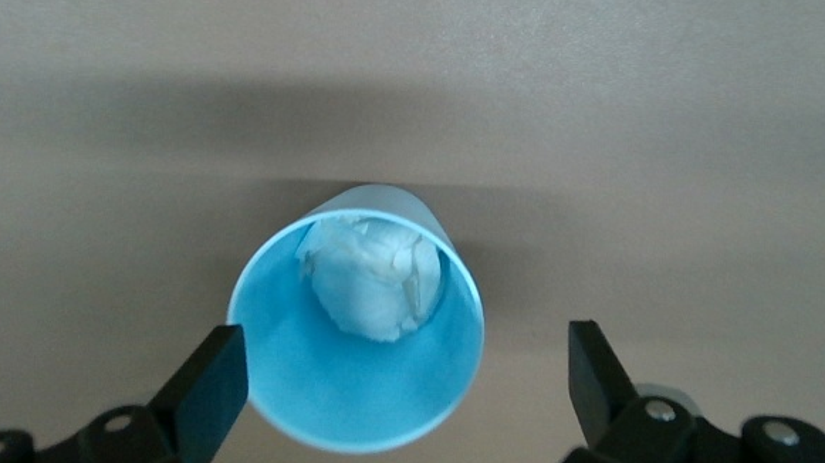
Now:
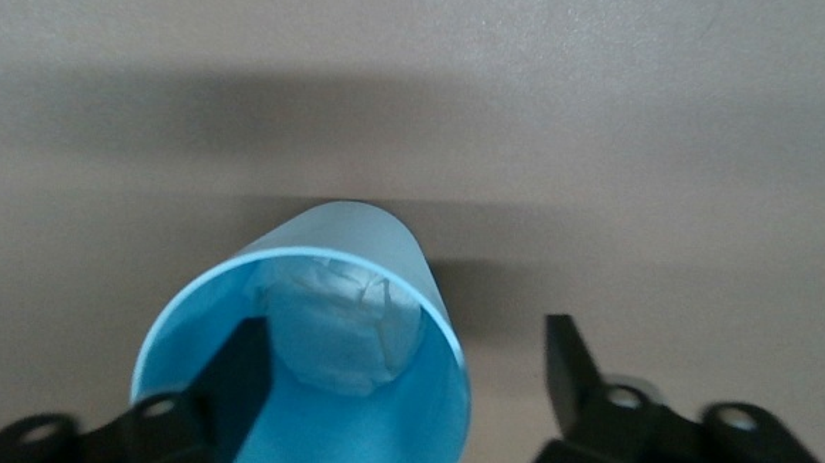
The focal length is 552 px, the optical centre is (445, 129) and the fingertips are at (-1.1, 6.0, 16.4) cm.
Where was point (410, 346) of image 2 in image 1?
[431, 301]
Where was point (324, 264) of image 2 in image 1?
[362, 233]
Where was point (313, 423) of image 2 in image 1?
[351, 364]
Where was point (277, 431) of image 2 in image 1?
[322, 372]
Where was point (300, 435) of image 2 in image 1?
[341, 374]
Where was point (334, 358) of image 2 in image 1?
[369, 310]
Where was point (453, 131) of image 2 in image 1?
[466, 127]
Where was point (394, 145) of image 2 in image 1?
[416, 138]
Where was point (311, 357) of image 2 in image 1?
[350, 309]
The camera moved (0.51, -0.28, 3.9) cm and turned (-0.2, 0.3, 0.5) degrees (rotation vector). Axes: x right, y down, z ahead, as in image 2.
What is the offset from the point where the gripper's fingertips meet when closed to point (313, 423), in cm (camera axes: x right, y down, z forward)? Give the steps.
In image 1: (351, 364)
Lens distortion: small
With the camera's turn undone = (351, 364) rotated by (0.2, -0.3, -0.5) degrees = (350, 363)
Parallax in y = 363 - 423 = -60 px
Pixels from centre = 363 - 129 = 234 px
Depth = (focal length * move down - pixels from centre * move ahead) / parallax = (552 * (-0.28) - 234 * 3.9) / (-60) = (-154.56 - 912.6) / (-60) = -1067.16 / (-60) = 17.8 cm
Right of the camera = (x - centre x) * depth / focal length = (313 - 445) * 17.8 / 552 = -4.3 cm
Down from the camera = (y - centre y) * depth / focal length = (423 - 129) * 17.8 / 552 = 9.5 cm
Offset = (right, down, depth) - fingertips = (-4.3, 9.5, 17.8) - (-1.1, 6.0, 16.4) = (-3.2, 3.5, 1.4) cm
Between the fingers? no
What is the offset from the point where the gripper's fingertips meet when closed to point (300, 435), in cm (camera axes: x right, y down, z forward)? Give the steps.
In image 1: (341, 374)
Lens distortion: small
With the camera's turn undone = (341, 374) rotated by (0.2, -0.3, -0.5) degrees = (340, 373)
Parallax in y = 373 - 435 = -62 px
Pixels from centre = 373 - 129 = 244 px
Depth = (focal length * move down - pixels from centre * move ahead) / parallax = (552 * (-0.28) - 244 * 3.9) / (-62) = (-154.56 - 951.6) / (-62) = -1106.16 / (-62) = 17.8 cm
Right of the camera = (x - centre x) * depth / focal length = (300 - 445) * 17.8 / 552 = -4.7 cm
Down from the camera = (y - centre y) * depth / focal length = (435 - 129) * 17.8 / 552 = 9.9 cm
Offset = (right, down, depth) - fingertips = (-4.7, 9.9, 17.8) - (-1.1, 6.0, 16.4) = (-3.6, 3.9, 1.4) cm
Between the fingers? no
